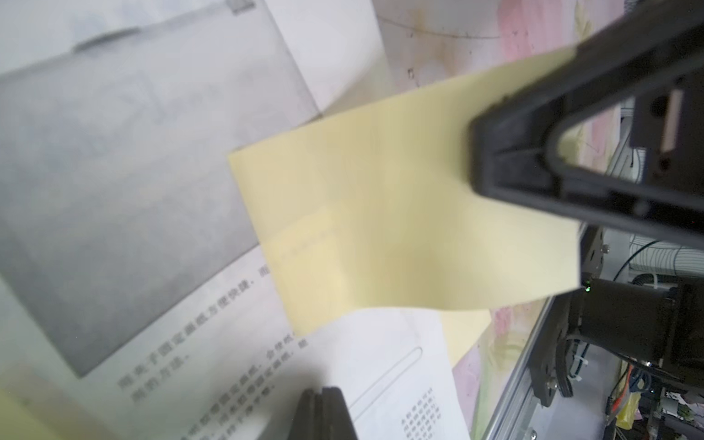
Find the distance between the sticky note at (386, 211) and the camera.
8.7 centimeters
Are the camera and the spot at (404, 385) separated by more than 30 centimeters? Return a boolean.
False
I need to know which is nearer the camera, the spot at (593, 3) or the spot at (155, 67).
The spot at (155, 67)
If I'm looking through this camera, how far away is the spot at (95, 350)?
5.7 centimeters
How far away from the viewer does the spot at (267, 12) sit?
7.7 centimeters
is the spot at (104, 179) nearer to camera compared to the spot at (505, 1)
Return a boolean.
True
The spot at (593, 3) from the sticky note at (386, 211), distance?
32.1 centimeters
